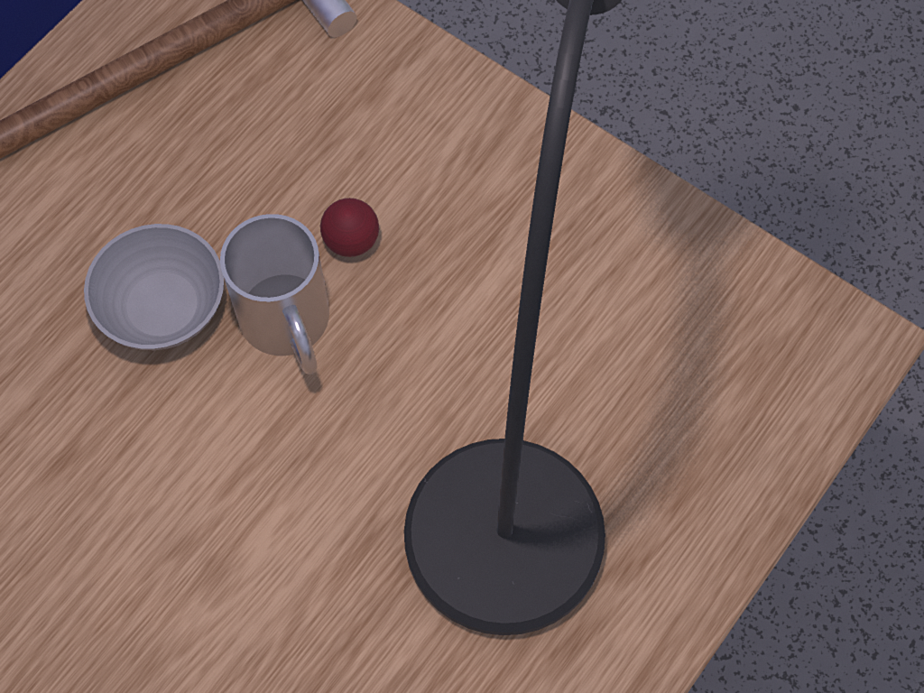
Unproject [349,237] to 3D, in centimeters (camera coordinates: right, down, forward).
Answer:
(-8.0, -7.7, 107.2)

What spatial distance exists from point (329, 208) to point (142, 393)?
18.7cm

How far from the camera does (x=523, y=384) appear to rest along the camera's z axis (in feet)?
2.607

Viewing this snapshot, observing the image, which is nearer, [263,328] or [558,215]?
[263,328]

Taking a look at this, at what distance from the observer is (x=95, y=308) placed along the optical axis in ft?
3.473

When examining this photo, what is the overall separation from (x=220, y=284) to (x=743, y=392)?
0.376 metres

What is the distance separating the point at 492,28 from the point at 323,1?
31.97 inches

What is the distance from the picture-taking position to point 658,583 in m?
1.006

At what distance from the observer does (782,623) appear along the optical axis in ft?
5.364

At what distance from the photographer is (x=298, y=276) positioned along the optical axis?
109.5 centimetres

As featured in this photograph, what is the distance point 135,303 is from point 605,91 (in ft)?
3.192

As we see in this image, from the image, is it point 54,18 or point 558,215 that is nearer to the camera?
point 558,215

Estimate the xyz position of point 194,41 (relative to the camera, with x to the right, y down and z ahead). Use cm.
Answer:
(-20.6, -23.5, 115.9)

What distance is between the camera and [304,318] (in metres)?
1.034

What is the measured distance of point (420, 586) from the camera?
3.254ft

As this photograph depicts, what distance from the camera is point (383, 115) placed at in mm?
1156

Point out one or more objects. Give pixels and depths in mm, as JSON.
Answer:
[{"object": "mug", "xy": [276, 271], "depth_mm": 1089}, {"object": "ball", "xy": [349, 227], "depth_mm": 1070}]

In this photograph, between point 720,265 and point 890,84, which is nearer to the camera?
point 720,265
